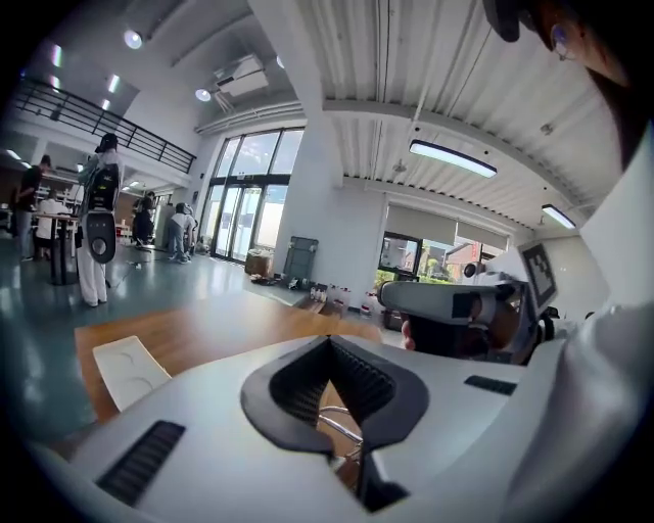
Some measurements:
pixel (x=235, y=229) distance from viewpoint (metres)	4.15
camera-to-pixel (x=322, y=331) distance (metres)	0.75
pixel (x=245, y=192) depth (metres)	4.11
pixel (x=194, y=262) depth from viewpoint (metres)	3.20
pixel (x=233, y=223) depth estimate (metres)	4.12
